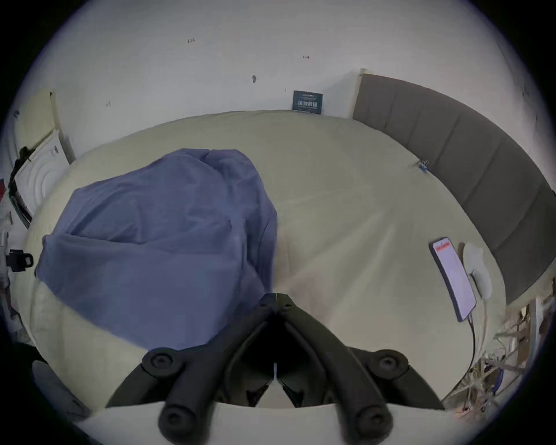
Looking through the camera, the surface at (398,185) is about 12.1 inches away.
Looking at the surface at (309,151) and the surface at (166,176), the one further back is the surface at (309,151).
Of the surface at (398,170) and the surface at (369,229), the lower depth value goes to the surface at (369,229).
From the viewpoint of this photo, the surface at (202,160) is 10.1 inches away.
